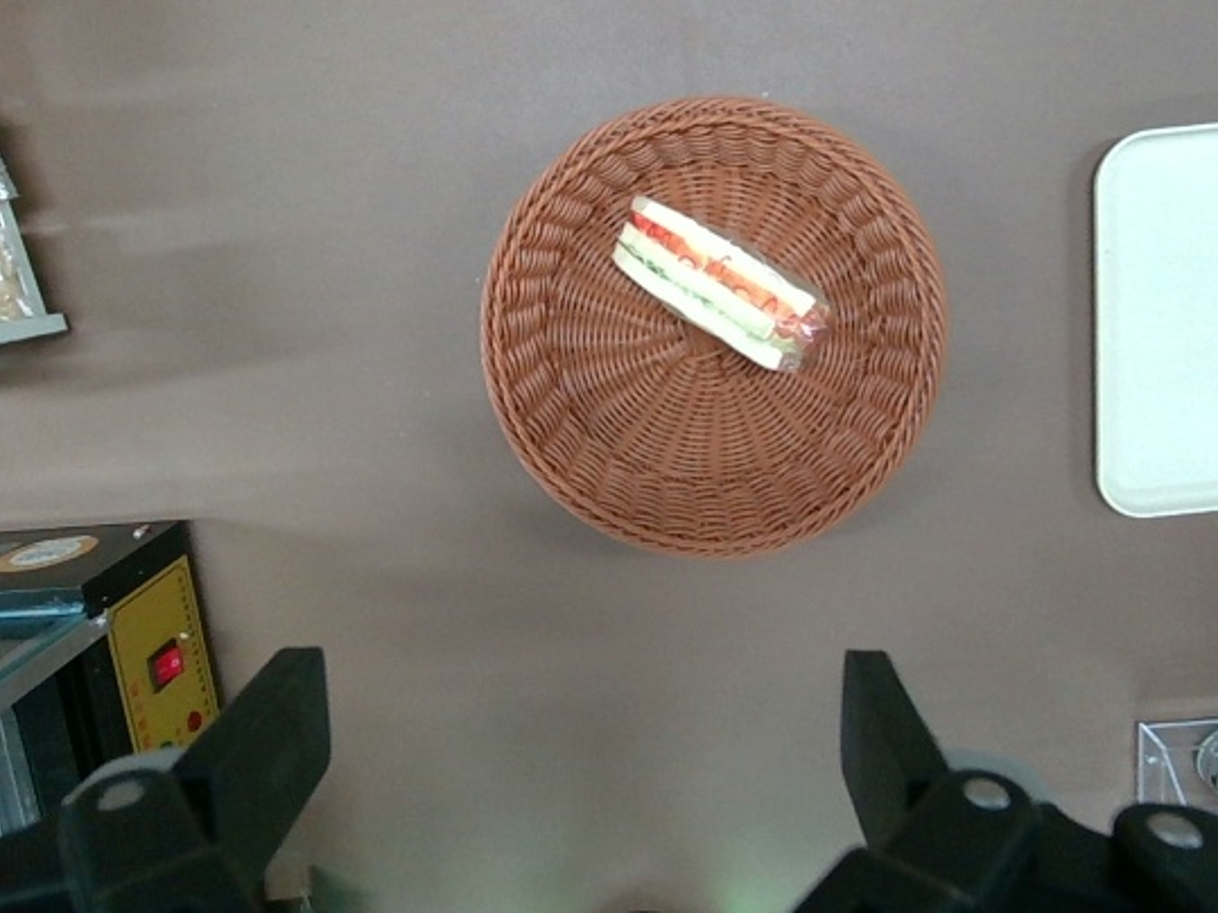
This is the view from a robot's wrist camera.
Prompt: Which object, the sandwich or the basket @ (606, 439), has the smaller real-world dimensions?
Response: The sandwich

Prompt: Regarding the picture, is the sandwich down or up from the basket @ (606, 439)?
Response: Up

